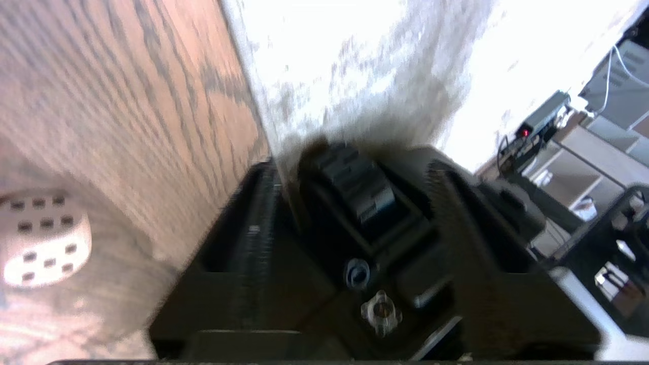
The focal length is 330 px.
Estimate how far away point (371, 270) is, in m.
0.324
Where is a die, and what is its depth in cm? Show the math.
Position in the image: (43, 238)
Edge pixels: (46, 190), (46, 285)
Apparent size = 285 - 190 = 95 px
Actual size ≈ 7.2 cm
Depth = focal length * actual size / apparent size = 330 * 7.2 / 95 = 25.0 cm
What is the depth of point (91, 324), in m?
0.400
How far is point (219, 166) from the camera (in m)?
0.366
